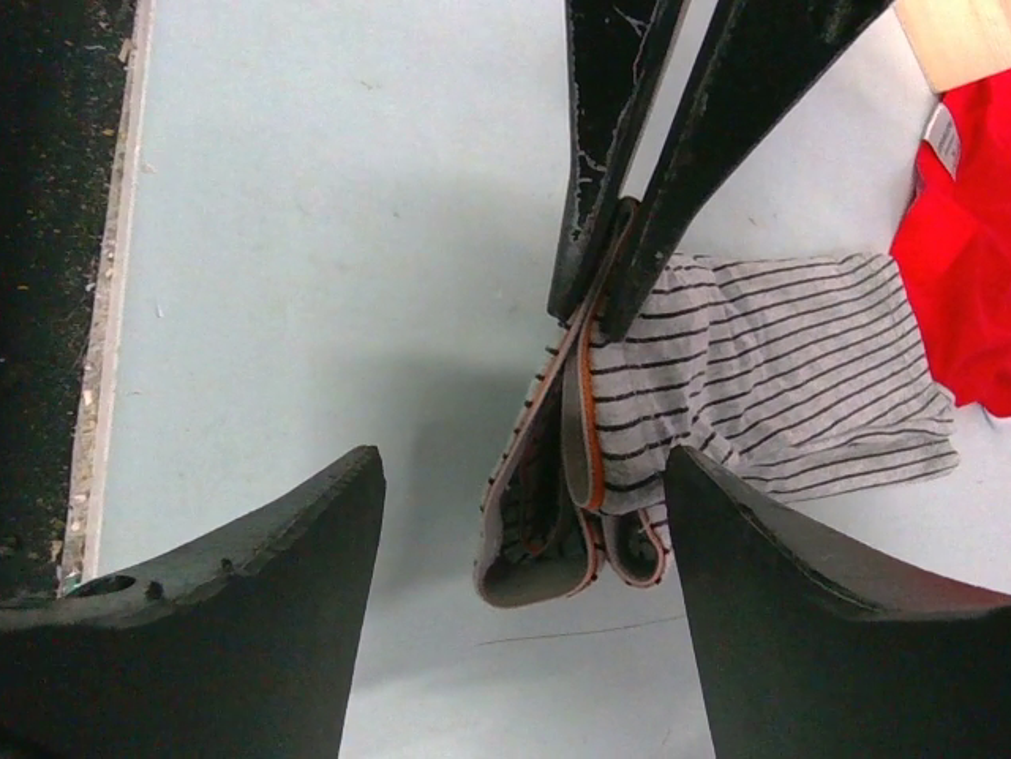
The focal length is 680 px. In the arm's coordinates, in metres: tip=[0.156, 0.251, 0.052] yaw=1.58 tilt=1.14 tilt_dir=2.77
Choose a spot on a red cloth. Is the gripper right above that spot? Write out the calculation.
Red cloth: pixel (991, 245)
Spot straight below the gripper: (522, 460)
Offset right in the picture ≈ 0.315 m
Offset up in the picture ≈ 0.112 m
Picture right, in the arm's axes = (cos(yaw), sin(yaw)) = (cos(1.58), sin(1.58)) = (-0.009, 1.000)
Picture up, in the arm's axes = (-sin(yaw), cos(yaw)) = (-1.000, -0.009)
Move = offset right × picture right + offset up × picture up = 0.315 × (-0.009, 1.000) + 0.112 × (-1.000, -0.009) = (-0.115, 0.314) m
New position = tip + move = (0.156, 0.251) + (-0.115, 0.314) = (0.041, 0.565) m
Distance to move = √((-0.115)² + 0.314²) = 0.334 m
Lined up (within 0.02 m)? 0.334 ≥ 0.02, so no
